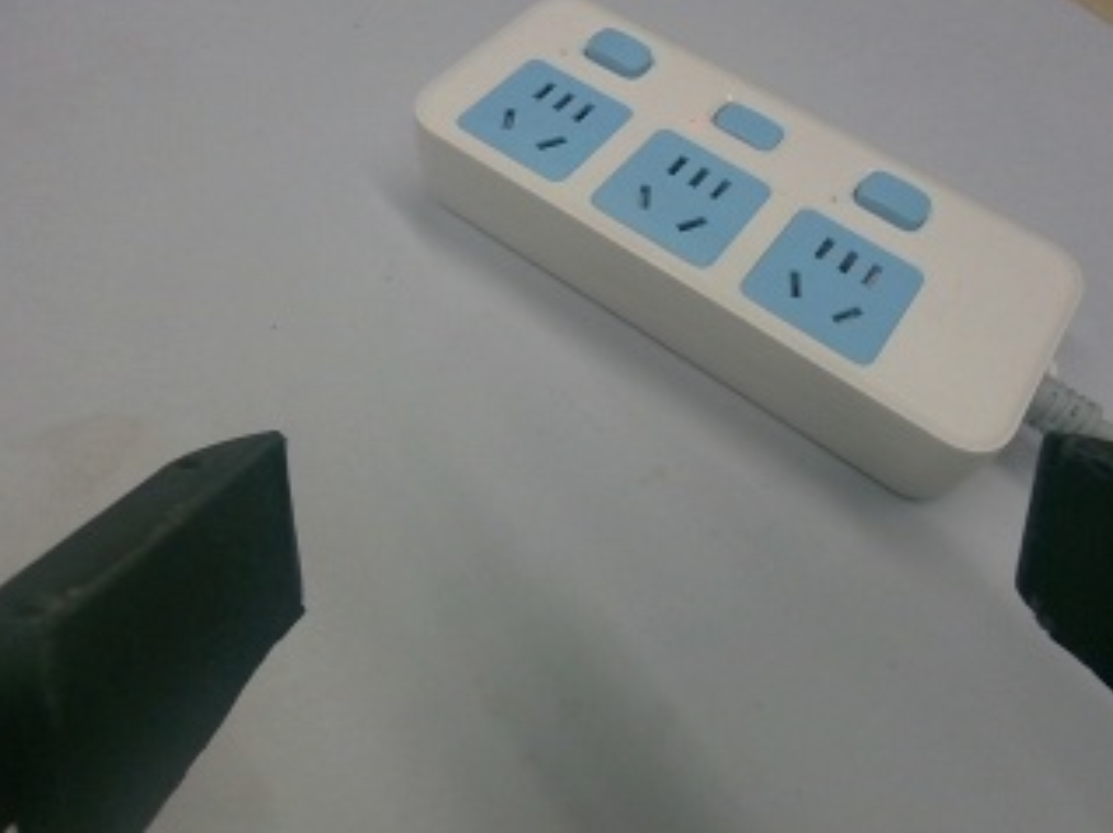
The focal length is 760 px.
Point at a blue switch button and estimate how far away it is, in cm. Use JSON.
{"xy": [887, 194], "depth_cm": 18.8}
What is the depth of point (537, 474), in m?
0.180
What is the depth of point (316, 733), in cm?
15.1
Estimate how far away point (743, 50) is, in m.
0.258
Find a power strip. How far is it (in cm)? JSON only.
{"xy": [799, 264], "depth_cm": 17.8}
